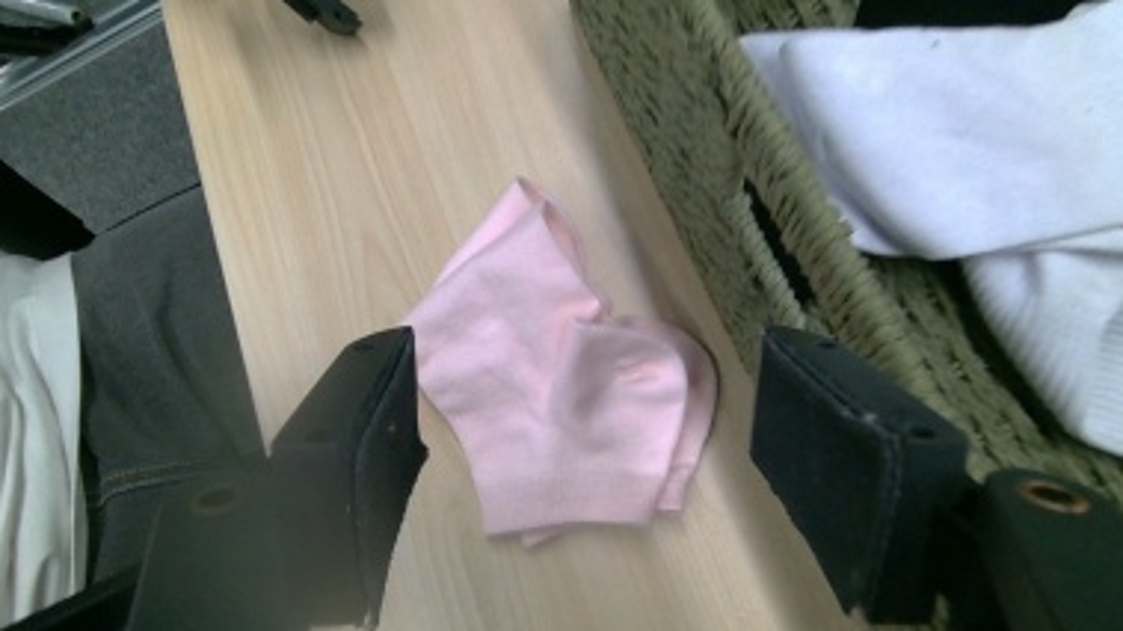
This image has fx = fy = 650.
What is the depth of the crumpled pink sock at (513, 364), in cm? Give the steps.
True size ≈ 12.2 cm
Opposite edges: (436, 285), (654, 507)
Size in pixels = sqrt((654 - 436)^2 + (507 - 285)^2) = 311 px
Distance from the camera = focal length * true size / size in pixels = 650 * 12.2 / 311 = 25.5 cm
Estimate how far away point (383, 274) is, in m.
0.28
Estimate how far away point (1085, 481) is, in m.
0.21
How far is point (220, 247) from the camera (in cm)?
30.1
